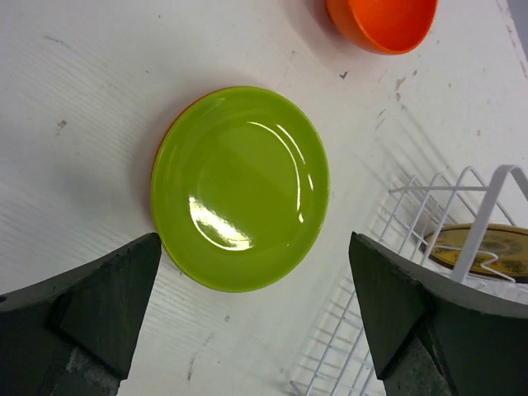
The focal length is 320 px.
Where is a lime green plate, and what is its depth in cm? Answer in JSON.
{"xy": [239, 185], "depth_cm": 25.1}
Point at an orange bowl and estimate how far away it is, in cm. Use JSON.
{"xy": [384, 26], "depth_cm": 28.5}
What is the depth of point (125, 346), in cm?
11.3
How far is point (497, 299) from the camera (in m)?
0.072
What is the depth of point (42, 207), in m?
0.197
